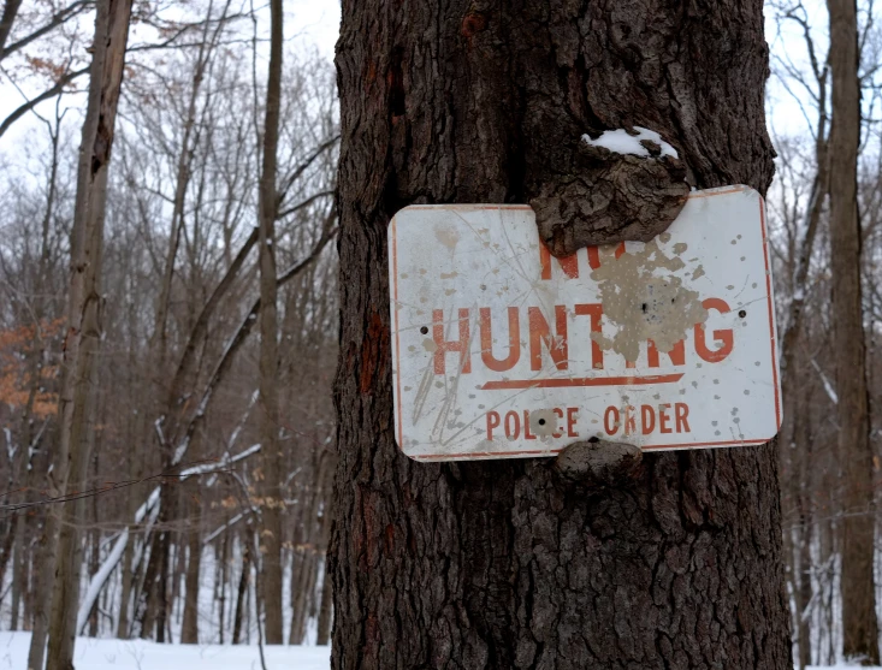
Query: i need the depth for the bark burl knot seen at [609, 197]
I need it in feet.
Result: Estimated at 4.6 ft.
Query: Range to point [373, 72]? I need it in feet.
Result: Approximately 5.0 ft.
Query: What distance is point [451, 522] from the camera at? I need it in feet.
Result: Looks like 4.6 ft.
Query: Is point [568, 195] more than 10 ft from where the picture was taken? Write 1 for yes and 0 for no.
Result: 0
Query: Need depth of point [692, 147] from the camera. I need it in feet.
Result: Approximately 4.8 ft.
